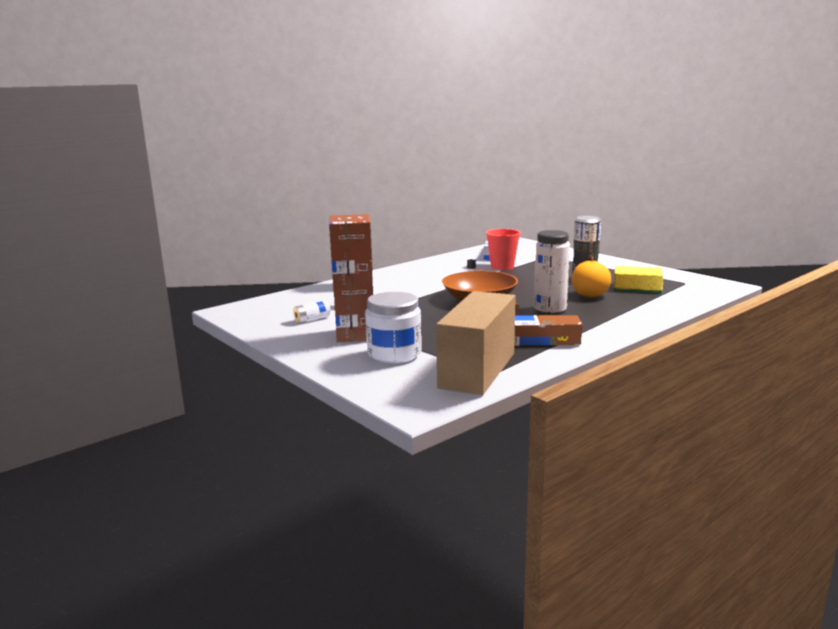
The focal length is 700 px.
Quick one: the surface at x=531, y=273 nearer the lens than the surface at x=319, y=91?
yes

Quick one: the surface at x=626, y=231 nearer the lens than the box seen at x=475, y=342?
no

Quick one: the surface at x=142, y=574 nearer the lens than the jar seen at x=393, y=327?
no

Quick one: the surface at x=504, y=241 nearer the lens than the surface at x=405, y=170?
yes

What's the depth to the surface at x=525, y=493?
2.41m

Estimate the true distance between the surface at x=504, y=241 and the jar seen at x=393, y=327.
0.58m

